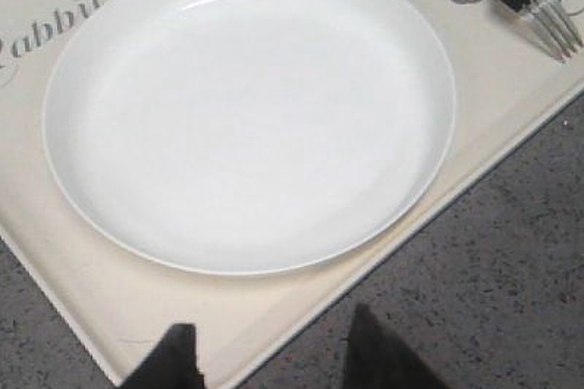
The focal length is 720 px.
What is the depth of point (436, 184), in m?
0.314
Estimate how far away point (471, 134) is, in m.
0.330
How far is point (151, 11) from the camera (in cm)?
36.6
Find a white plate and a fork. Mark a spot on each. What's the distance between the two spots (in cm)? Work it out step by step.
White plate: pixel (248, 110), depth ≈ 34.1 cm
Fork: pixel (536, 6), depth ≈ 34.8 cm
Offset across the image ≈ 14.7 cm
Depth offset = 34.8 - 34.1 = 0.7 cm
Distance = √(offset across the image² + depth offset²) = √(14.7² + 0.7²) = 14.7 cm
